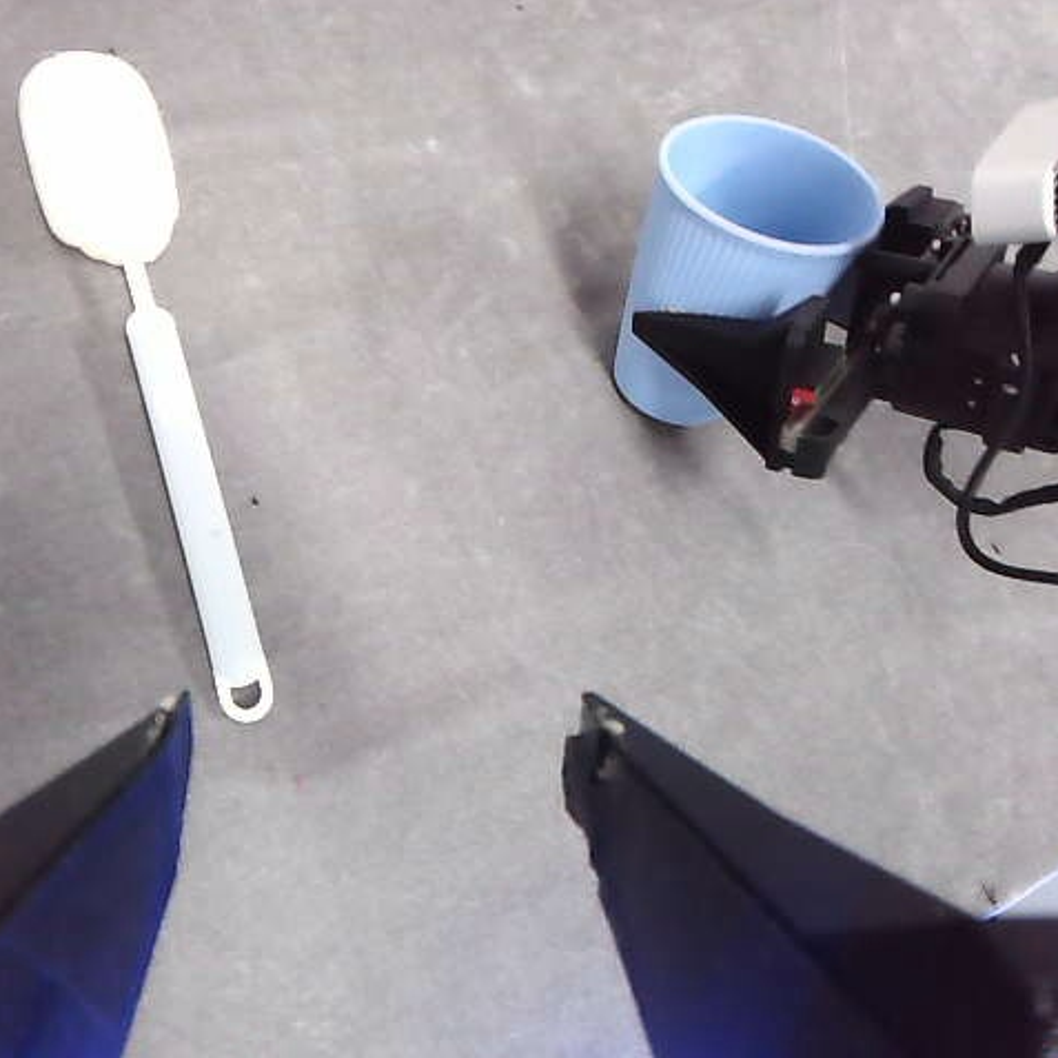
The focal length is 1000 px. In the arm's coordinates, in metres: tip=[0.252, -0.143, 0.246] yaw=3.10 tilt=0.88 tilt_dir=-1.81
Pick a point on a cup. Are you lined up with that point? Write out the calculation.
Cup: pixel (748, 238)
Where the gripper would land, going straight down: (230, 960)
Offset right in the picture ≈ 0.159 m
Offset up in the picture ≈ 0.228 m
Picture right, in the arm's axes = (cos(yaw), sin(yaw)) = (cos(3.10), sin(3.10)) = (-0.999, 0.042)
Picture up, in the arm's axes = (-sin(yaw), cos(yaw)) = (-0.042, -0.999)
Move = offset right × picture right + offset up × picture up = 0.159 × (-0.999, 0.042) + 0.228 × (-0.042, -0.999) = (-0.168, -0.221) m
Goal = tip + move = (0.252, -0.143) + (-0.168, -0.221) = (0.084, -0.364) m
Distance to move = √((-0.168)² + (-0.221)²) = 0.278 m
Lined up (within 0.02 m)? 0.278 ≥ 0.02, so no
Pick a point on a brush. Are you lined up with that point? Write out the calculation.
Brush: pixel (182, 471)
Where the gripper would land, going straight down: (230, 960)
Offset right in the picture ≈ -0.030 m
Offset up in the picture ≈ 0.167 m
Picture right, in the arm's axes = (cos(yaw), sin(yaw)) = (cos(3.10), sin(3.10)) = (-0.999, 0.042)
Picture up, in the arm's axes = (-sin(yaw), cos(yaw)) = (-0.042, -0.999)
Move = offset right × picture right + offset up × picture up = -0.030 × (-0.999, 0.042) + 0.167 × (-0.042, -0.999) = (0.023, -0.168) m
Goal = tip + move = (0.252, -0.143) + (0.023, -0.168) = (0.275, -0.311) m
Distance to move = √(0.023² + (-0.168)²) = 0.170 m
Lined up (within 0.02 m)? 0.170 ≥ 0.02, so no
